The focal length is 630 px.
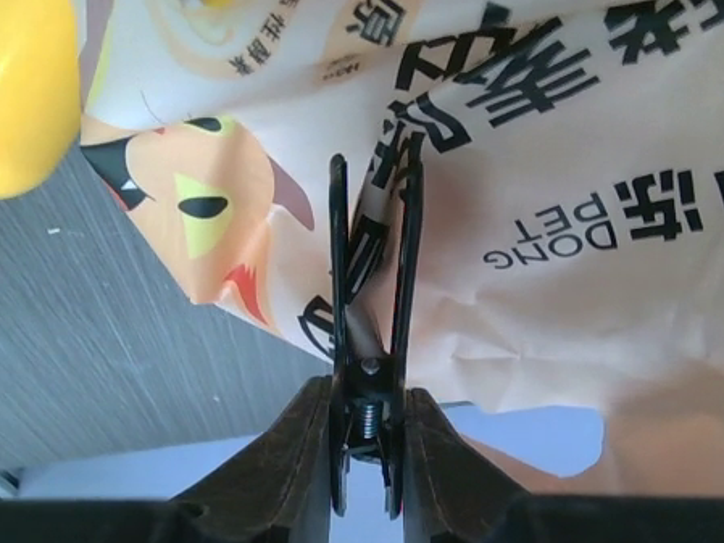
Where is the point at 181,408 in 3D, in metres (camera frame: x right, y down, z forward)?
(-0.137, 0.105, 0.478)

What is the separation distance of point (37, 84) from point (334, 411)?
181 millimetres

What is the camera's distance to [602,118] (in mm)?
115

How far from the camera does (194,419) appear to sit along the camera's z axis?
494mm

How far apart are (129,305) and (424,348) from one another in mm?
257

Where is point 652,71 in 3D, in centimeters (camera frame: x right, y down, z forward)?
(4.9, -3.3, 10.6)

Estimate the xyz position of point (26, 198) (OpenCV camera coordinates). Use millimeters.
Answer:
(-159, -34, 305)

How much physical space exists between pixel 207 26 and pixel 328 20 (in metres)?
0.02

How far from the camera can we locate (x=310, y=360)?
0.45 metres

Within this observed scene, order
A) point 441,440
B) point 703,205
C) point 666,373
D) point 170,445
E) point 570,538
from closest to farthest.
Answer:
point 570,538
point 441,440
point 703,205
point 666,373
point 170,445

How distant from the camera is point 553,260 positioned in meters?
0.14

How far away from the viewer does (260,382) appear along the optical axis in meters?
0.47

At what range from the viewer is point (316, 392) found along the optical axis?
12.9 cm

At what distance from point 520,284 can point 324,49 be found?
0.07 m

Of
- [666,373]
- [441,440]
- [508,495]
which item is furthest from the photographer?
[666,373]

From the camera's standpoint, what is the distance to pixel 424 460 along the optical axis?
91 mm

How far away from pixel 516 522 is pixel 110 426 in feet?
1.65

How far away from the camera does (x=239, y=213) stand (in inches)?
7.08

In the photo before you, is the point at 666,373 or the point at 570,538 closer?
the point at 570,538

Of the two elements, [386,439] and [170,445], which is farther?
[170,445]

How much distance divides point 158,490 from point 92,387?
0.16 meters

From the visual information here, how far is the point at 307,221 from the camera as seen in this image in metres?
0.17

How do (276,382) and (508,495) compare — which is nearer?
(508,495)
